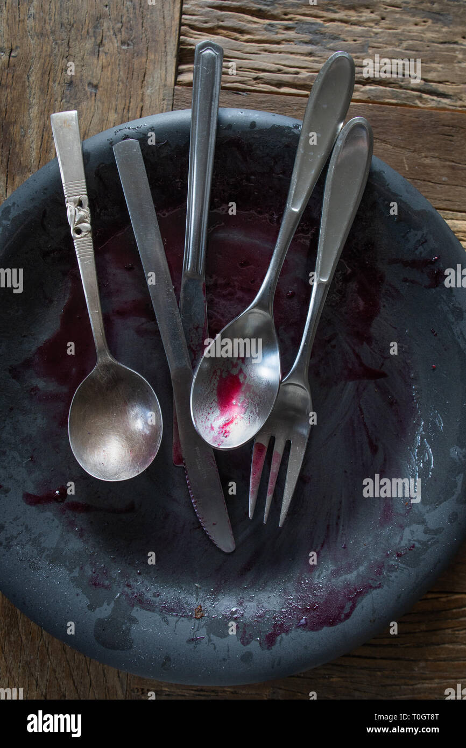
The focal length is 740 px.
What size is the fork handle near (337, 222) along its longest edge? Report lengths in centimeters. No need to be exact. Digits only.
12
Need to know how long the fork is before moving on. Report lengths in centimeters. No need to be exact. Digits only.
19
